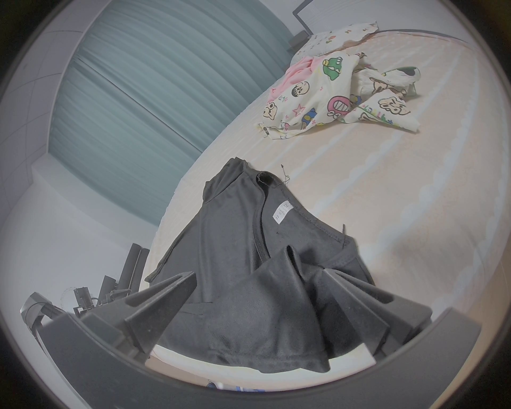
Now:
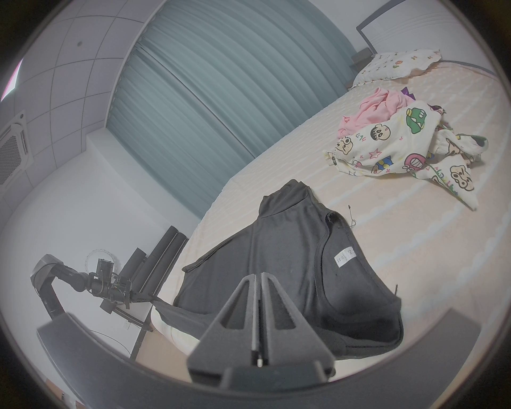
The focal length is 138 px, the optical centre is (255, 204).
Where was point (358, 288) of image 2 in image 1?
[302, 240]
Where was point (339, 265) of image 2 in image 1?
[278, 222]
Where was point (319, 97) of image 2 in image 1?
[258, 83]
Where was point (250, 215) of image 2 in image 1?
[197, 205]
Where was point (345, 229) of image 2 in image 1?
[280, 186]
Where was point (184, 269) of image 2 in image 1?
[147, 279]
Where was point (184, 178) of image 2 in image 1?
[135, 189]
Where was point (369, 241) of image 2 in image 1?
[305, 190]
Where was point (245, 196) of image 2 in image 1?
[193, 189]
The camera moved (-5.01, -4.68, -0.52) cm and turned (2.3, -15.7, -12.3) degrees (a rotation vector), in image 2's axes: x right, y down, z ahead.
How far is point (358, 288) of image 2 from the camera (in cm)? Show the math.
In image 1: (302, 240)
Lens distortion: too large to triangulate
Depth ~ 13.2 cm
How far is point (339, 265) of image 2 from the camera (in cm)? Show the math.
In image 1: (278, 222)
Lens distortion: too large to triangulate
Depth ~ 17.3 cm
